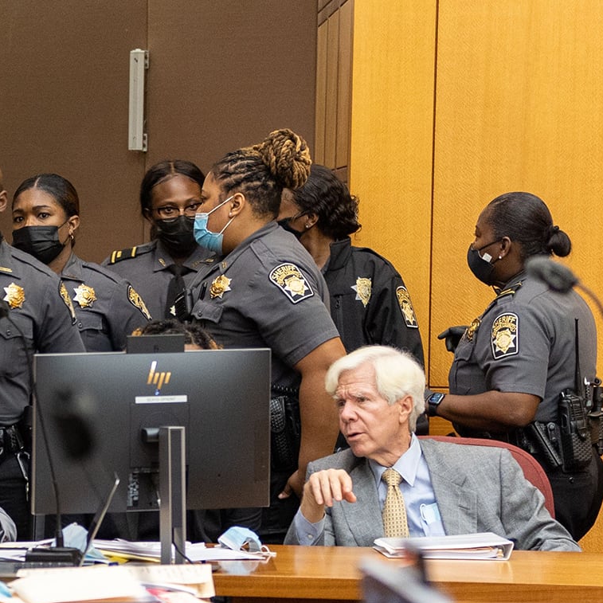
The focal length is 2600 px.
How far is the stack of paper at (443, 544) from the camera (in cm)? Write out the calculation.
Edges: (373, 546), (513, 546)
Real span ≈ 30.6 cm
Apparent span = 513 - 373 = 140 px
Distance from the camera = focal length · real span / apparent span = 2600 · 30.6 / 140 = 568.3 cm
